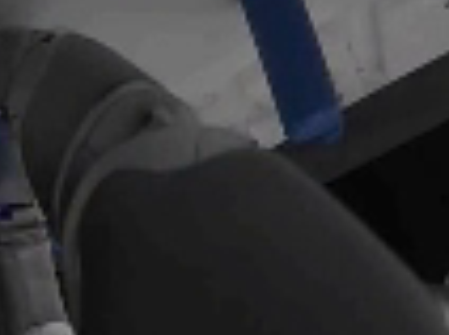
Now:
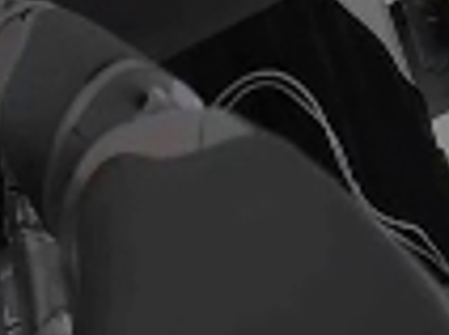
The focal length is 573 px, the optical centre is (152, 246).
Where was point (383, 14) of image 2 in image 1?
out of view
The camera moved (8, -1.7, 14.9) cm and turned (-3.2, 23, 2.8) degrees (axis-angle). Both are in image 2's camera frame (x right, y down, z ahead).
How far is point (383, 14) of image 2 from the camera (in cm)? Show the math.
Match in image 1: out of view, so can't triangulate
Depth by eye ≈ 163.6 cm
